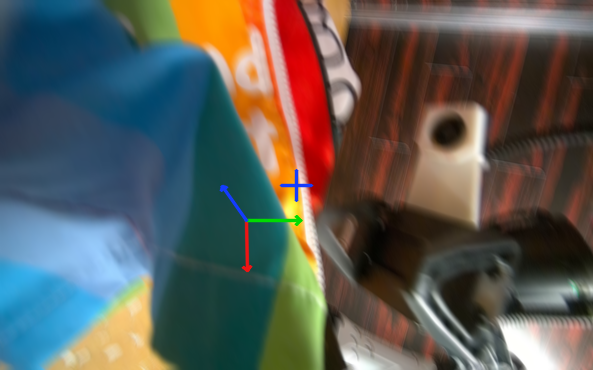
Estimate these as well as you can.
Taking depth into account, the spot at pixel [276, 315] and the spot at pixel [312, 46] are 16 centimetres apart.
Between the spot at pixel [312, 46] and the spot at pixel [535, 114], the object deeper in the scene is the spot at pixel [535, 114].
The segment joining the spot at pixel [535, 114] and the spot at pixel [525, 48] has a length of 17 centimetres.
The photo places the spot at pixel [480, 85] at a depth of 58 centimetres.
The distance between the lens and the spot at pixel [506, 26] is 56 centimetres.
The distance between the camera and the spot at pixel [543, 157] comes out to 55 centimetres.
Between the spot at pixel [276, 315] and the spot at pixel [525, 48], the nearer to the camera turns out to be the spot at pixel [276, 315].
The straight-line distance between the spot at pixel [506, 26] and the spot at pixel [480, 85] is 15 centimetres.
